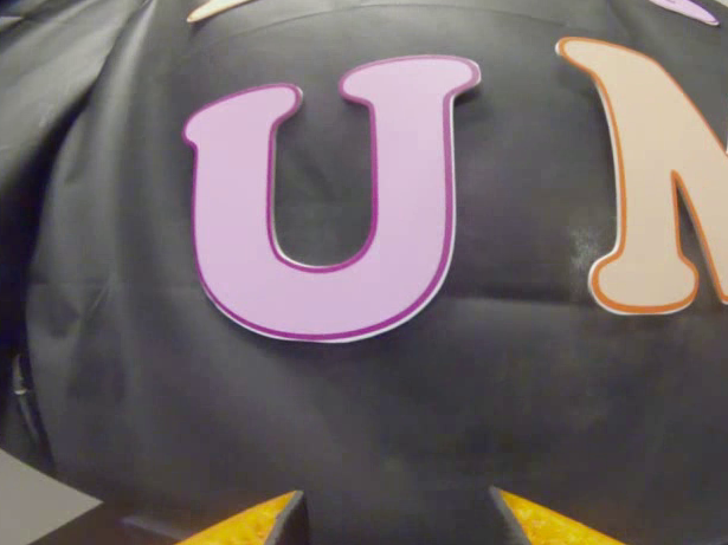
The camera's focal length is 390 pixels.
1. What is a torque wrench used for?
It is used to tighten a bolt or nut to a set torque.
2. Estimate how far the black cloth wall at pixel 470,401 lies from point 251,83 in the physical scene. Roughly is fine. Reply in plain English.
Around 425 mm.
3. what depth is point 251,83 at
Roughly is fine. Reply in plain English.
Estimated at 362 mm.
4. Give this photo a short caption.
Pastel cut-out letters on black sheeting
5. From the camera, how far is the black cloth wall at pixel 470,401? Roughly is fine. Reply in plain English.
Looks like 294 mm.
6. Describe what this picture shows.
Cut-out letters, including a light purple U and part of a peach letter with an orange outline, sit on a wrinkled black sheet, with two orange-yellow gripper tips at the bottom edge.
7. Please determine whether point 229,507 is closer to the camera than point 551,225. (Y/N)
N.
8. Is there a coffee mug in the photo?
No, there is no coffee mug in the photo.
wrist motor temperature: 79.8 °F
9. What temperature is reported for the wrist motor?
79.8 °F
